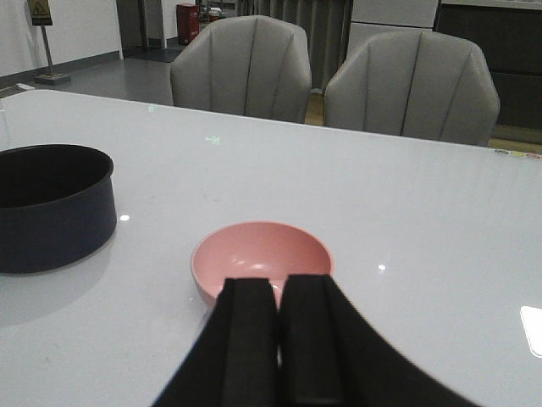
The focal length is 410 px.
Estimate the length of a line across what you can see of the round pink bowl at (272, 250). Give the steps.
Real size ≈ 13.3 cm
Opposite edges: (191, 265), (331, 260)
Size in pixels = √((331 - 191)² + (265 - 260)²) = 140 px
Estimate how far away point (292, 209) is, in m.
0.594
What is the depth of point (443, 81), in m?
1.138
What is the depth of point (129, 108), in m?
0.997
